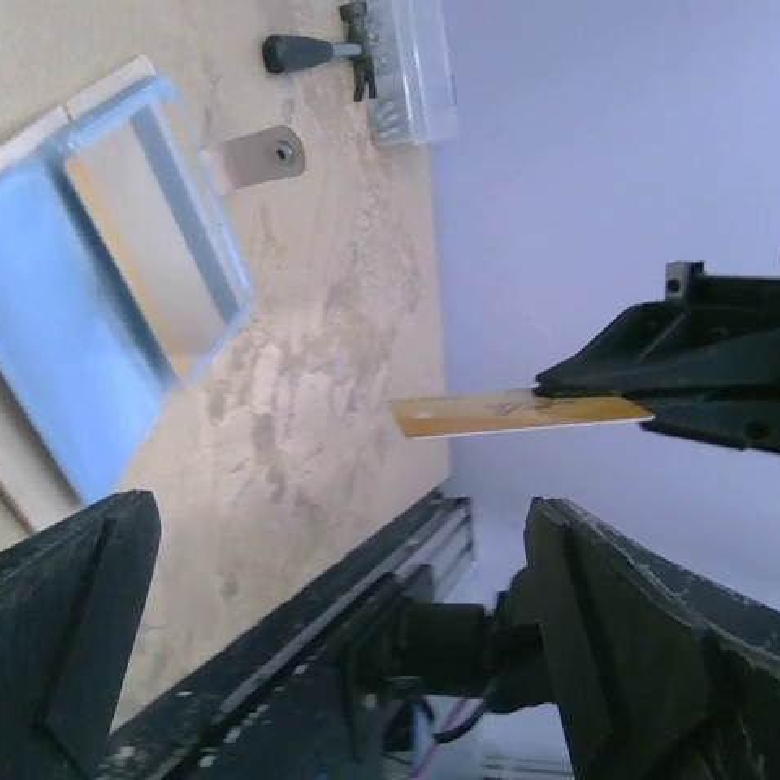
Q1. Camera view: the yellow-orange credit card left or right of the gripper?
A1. right

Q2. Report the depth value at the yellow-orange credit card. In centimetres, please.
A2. 25.0

